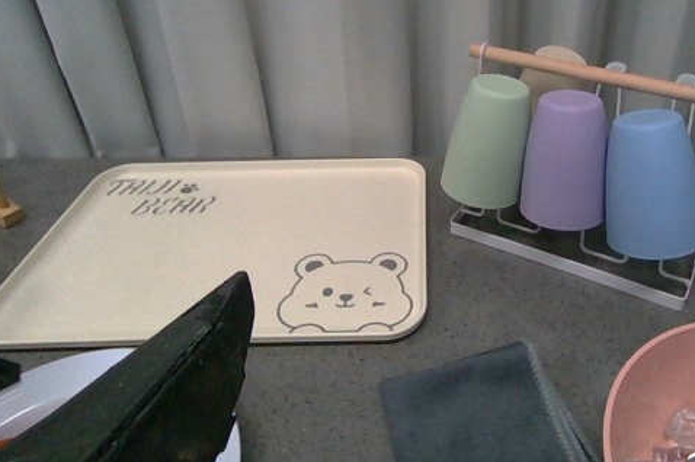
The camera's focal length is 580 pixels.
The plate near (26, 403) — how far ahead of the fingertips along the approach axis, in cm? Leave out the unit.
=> 18.1
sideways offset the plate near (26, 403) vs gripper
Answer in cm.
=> left: 29.0
